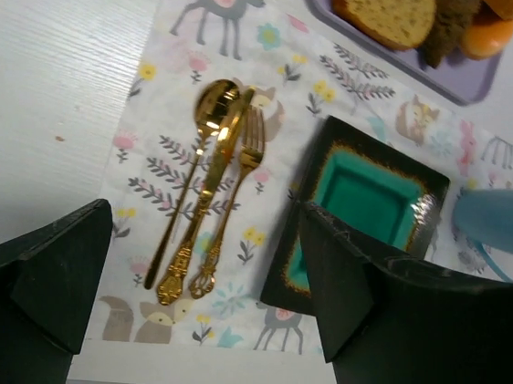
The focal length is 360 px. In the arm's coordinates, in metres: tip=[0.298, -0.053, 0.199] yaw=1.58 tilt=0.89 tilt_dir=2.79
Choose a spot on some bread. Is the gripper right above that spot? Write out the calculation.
Bread: at (384, 0)
Where the gripper would land: (128, 173)
Offset right in the picture ≈ 0.252 m
Offset up in the picture ≈ 0.174 m
Picture right, in the arm's axes = (cos(yaw), sin(yaw)) = (cos(1.58), sin(1.58)) = (-0.009, 1.000)
Picture up, in the arm's axes = (-sin(yaw), cos(yaw)) = (-1.000, -0.009)
Move = offset right * picture right + offset up * picture up = 0.252 * (-0.009, 1.000) + 0.174 * (-1.000, -0.009) = (-0.176, 0.250) m
New position = tip + move = (0.298, -0.053) + (-0.176, 0.250) = (0.122, 0.197) m
Distance to move = sqrt((-0.176)^2 + 0.250^2) = 0.306 m
Lined up (within 0.02 m)? 0.306 >= 0.02, so no
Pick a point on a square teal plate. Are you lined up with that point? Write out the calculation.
Square teal plate: at (386, 194)
Where the gripper would land: (128, 173)
Offset right in the picture ≈ 0.299 m
Offset up in the picture ≈ -0.034 m
Picture right, in the arm's axes = (cos(yaw), sin(yaw)) = (cos(1.58), sin(1.58)) = (-0.009, 1.000)
Picture up, in the arm's axes = (-sin(yaw), cos(yaw)) = (-1.000, -0.009)
Move = offset right * picture right + offset up * picture up = 0.299 * (-0.009, 1.000) + (-0.034) * (-1.000, -0.009) = (0.031, 0.299) m
New position = tip + move = (0.298, -0.053) + (0.031, 0.299) = (0.329, 0.246) m
Distance to move = sqrt(0.031^2 + 0.299^2) = 0.301 m
Lined up (within 0.02 m)? 0.301 >= 0.02, so no
